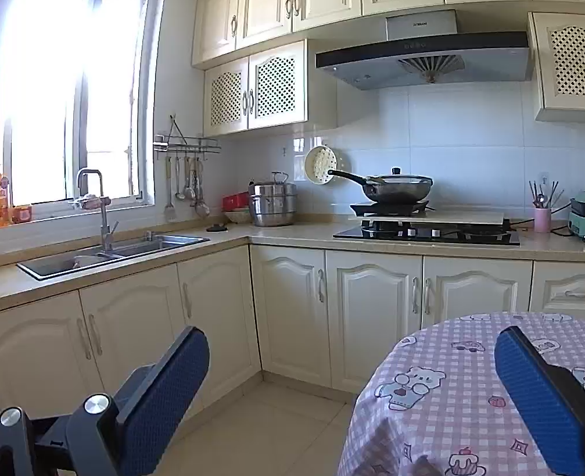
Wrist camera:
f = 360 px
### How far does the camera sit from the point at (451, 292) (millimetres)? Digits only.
1191

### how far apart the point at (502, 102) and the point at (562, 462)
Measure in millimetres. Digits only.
1815

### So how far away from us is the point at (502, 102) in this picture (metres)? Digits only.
1.434

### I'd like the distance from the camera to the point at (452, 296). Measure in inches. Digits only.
46.9

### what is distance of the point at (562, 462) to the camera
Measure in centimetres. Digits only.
5.5

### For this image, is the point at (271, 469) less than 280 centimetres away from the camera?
Yes.

